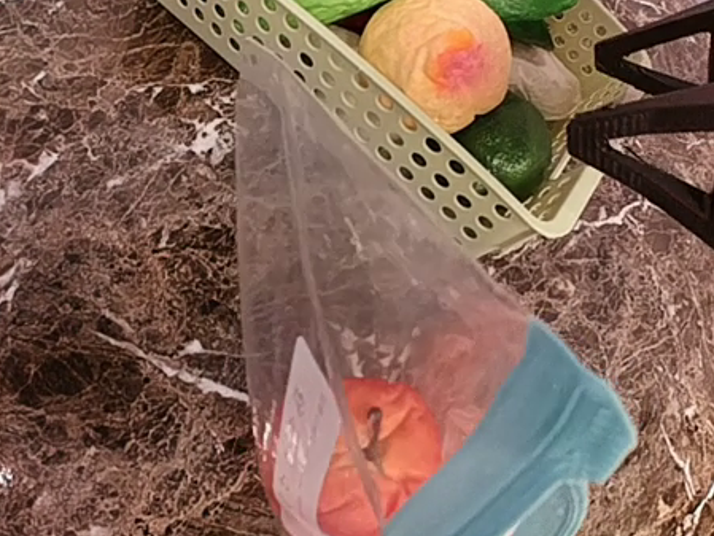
**Give the depth of the surface at (399,24) relative to the camera. I need it in inches.**
8.8 inches

**Relative to the camera, is the surface at (514,185) nearer than the surface at (678,290)?**
yes

**Give an estimate of the distance between the surface at (514,185) and the surface at (120,204). I need it in inches.**
7.9 inches

**Depth reading at the surface at (102,293) in inches?**
9.5 inches

**Is the surface at (613,62) less than 6.9 inches away from where the picture was taken?**
no

**Find the distance between the surface at (358,64) and the surface at (613,62). I need it in inches.**
4.9 inches

**How far from the camera would you say the surface at (358,64) is in inches?**
8.9 inches

